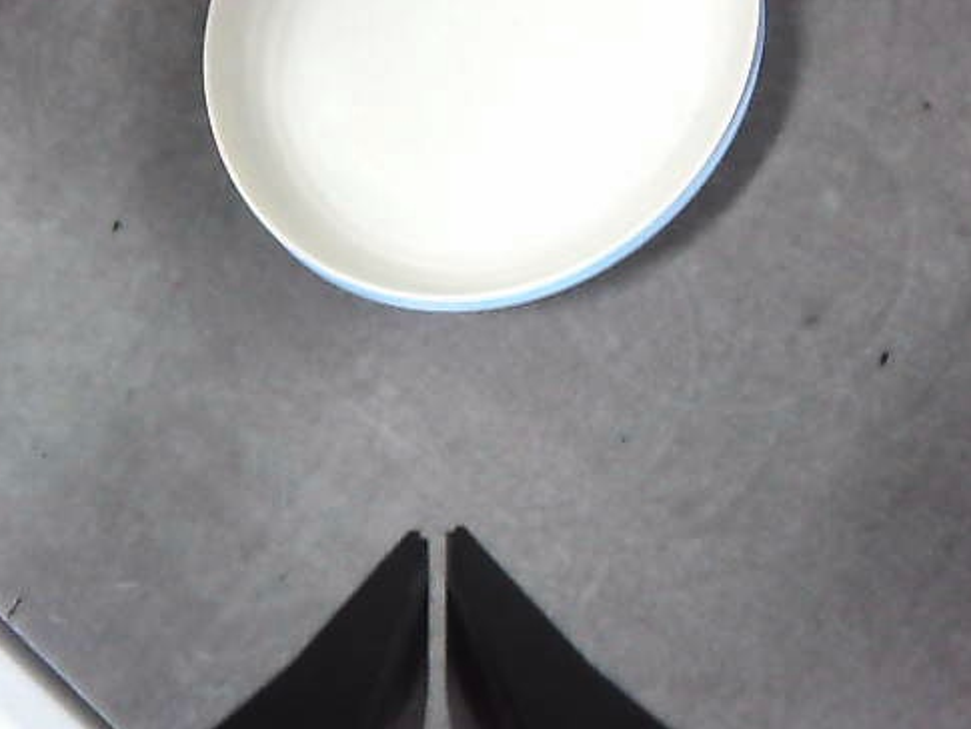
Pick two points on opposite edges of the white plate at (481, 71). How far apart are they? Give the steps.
Real size ≈ 20.2 cm
Edges: (205, 88), (751, 88)
Apparent size = 751 - 205 = 546 px
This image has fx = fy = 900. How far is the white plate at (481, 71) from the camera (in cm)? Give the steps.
Depth = focal length · real size / apparent size = 900 · 20.2 / 546 = 33.3 cm
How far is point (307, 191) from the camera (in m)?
0.349
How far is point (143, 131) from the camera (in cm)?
39.9
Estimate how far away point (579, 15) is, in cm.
33.9
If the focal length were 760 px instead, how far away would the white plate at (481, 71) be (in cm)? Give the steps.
Depth = focal length · real size / apparent size = 760 · 20.2 / 546 = 28.1 cm
